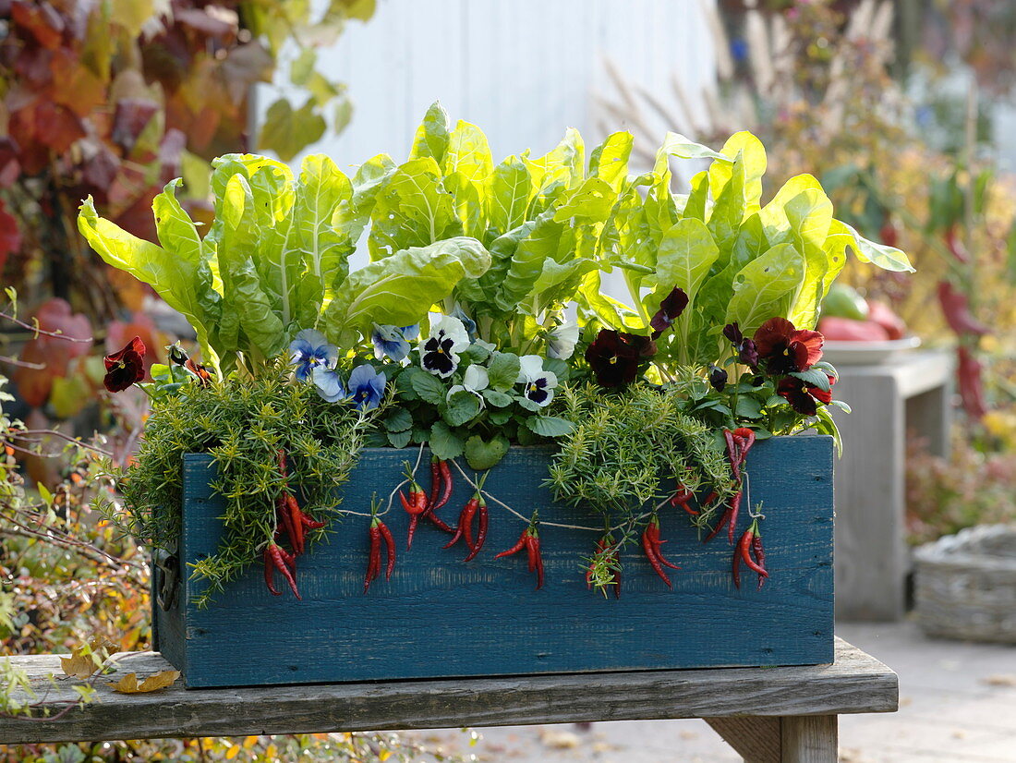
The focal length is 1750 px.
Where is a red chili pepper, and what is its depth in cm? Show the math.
Position in the image: (529, 549)
Edge pixels: (534, 513), (537, 589)
Apparent size = sqrt((537 - 534)**2 + (589 - 513)**2) = 76 px
Real size ~ 6.9 cm
Distance from the camera = focal length * real size / apparent size = 1750 * 6.9 / 76 = 158.9 cm
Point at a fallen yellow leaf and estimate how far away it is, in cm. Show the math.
Position in the image: (146, 684)
Edge pixels: (111, 688), (179, 677)
Apparent size = sqrt((179 - 111)**2 + (688 - 677)**2) = 69 px
Real size ~ 6.1 cm
Distance from the camera = focal length * real size / apparent size = 1750 * 6.1 / 69 = 154.7 cm
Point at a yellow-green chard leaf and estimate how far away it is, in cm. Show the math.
Position in the image: (246, 271)
Edge pixels: (230, 179), (264, 356)
Apparent size = sqrt((264 - 230)**2 + (356 - 179)**2) = 180 px
Real size ~ 16.4 cm
Distance from the camera = focal length * real size / apparent size = 1750 * 16.4 / 180 = 159.4 cm
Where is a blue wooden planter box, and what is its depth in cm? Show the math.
Position in the image: (501, 589)
Edge pixels: (155, 614), (831, 563)
Apparent size = sqrt((831 - 155)**2 + (614 - 563)**2) = 678 px
Real size ~ 61.8 cm
Distance from the camera = focal length * real size / apparent size = 1750 * 61.8 / 678 = 159.5 cm
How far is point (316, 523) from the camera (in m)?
1.55
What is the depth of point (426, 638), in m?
1.59
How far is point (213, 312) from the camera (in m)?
1.62
